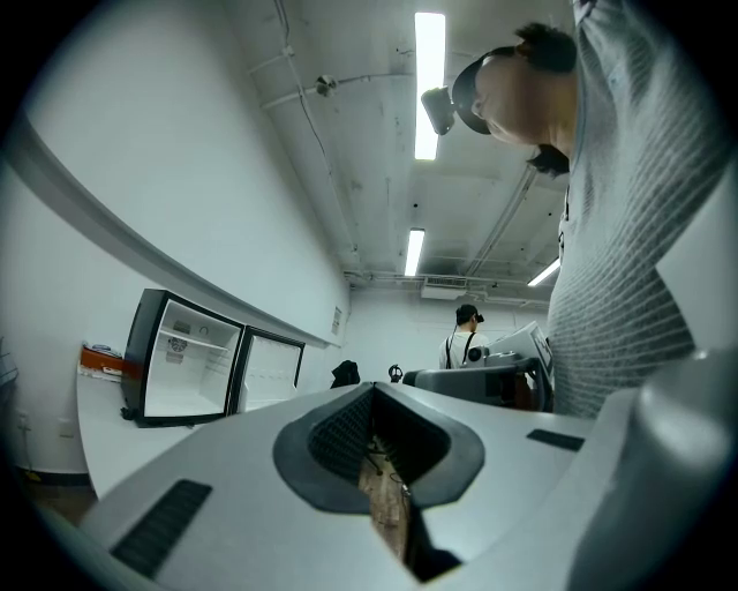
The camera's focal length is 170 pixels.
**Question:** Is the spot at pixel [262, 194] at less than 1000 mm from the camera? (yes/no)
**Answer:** No.

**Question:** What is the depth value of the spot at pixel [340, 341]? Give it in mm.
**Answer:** Around 3841 mm.

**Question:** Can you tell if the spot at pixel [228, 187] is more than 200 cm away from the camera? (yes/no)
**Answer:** No.

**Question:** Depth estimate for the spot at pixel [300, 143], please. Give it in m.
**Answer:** I'd estimate 1.583 m.

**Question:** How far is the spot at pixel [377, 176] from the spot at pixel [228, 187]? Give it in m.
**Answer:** Around 1.777 m.

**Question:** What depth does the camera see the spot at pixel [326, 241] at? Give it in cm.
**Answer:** It's roughly 291.8 cm from the lens.

